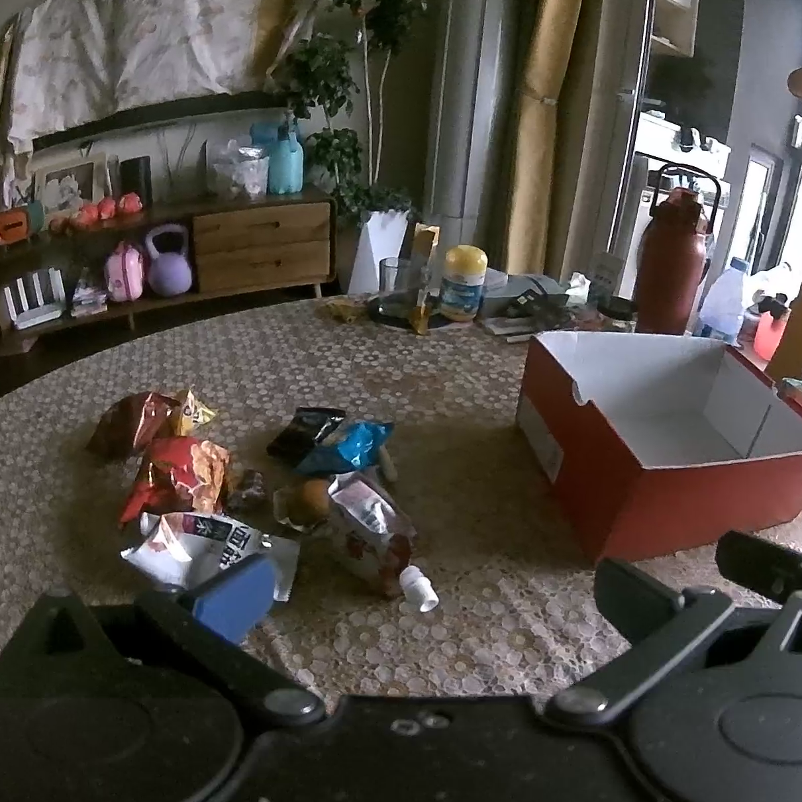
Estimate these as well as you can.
1. Which side of the frame should the arm head for if it wants to avoid the box near (663, 443): left or right?
left
2. If every pixel's x were replaced by width minus x, which side would the box near (663, 443) land on, right or left?
left
3. Which item needs only a narrow doorway for the arm to carry it through, the box near (663, 443) or the yellow-lidded jar?
the yellow-lidded jar
